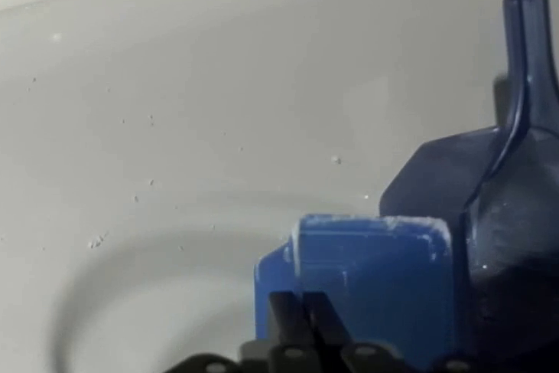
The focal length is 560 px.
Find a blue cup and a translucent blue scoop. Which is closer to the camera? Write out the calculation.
Blue cup: pixel (388, 269), depth ≈ 17.8 cm
Translucent blue scoop: pixel (547, 196), depth ≈ 20.2 cm
Compare the depths: 17.8 < 20.2
Answer: blue cup
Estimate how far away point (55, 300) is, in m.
0.230
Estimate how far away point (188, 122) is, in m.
0.228
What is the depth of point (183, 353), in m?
0.247
